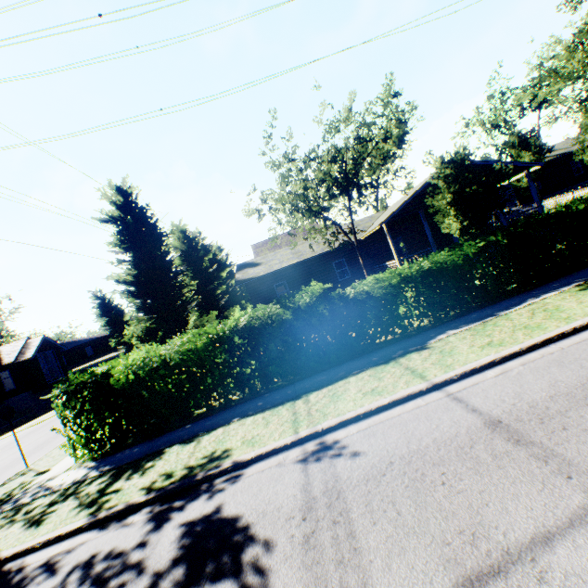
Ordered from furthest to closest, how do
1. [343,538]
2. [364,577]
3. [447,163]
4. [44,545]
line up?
[447,163] > [44,545] > [343,538] > [364,577]

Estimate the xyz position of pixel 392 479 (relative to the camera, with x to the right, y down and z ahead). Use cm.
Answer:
(124, 232, 372)

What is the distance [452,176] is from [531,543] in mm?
14707

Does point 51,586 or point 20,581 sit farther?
point 20,581

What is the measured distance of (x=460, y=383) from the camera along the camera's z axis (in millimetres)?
5391

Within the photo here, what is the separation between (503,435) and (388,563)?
216 cm

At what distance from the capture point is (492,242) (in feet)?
32.8

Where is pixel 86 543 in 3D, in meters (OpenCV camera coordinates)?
(-3.37, 4.06, 4.82)

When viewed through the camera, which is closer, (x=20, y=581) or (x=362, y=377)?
(x=20, y=581)

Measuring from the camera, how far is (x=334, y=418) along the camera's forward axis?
5598 millimetres

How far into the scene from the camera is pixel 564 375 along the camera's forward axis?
4493mm

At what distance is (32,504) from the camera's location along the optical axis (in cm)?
700

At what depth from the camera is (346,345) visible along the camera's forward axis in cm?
910

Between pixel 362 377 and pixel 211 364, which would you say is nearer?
pixel 362 377

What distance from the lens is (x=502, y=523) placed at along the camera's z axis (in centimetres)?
269

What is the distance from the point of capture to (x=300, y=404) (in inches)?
271

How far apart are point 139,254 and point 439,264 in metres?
12.9

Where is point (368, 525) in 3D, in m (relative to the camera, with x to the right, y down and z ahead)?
(0.80, 2.49, 3.19)

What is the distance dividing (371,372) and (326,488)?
3.58m

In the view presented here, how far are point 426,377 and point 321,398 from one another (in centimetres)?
231

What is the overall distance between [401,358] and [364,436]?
9.86 feet

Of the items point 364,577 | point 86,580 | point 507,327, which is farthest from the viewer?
point 507,327

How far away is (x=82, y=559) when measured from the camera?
4.46m
